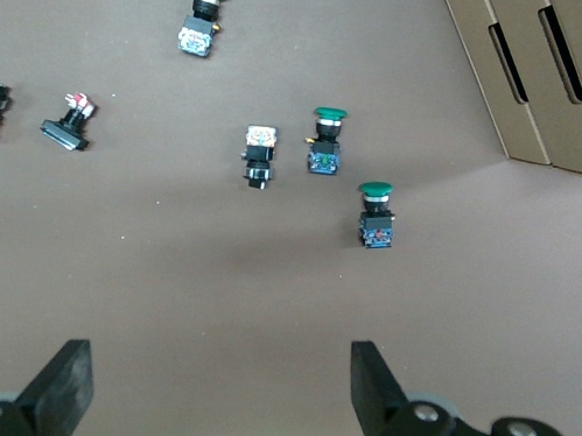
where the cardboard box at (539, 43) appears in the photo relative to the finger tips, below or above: above
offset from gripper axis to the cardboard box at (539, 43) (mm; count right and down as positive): [278, -158]
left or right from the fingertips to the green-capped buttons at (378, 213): right
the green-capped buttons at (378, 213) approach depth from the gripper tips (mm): 390
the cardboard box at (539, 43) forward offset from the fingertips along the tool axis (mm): 255
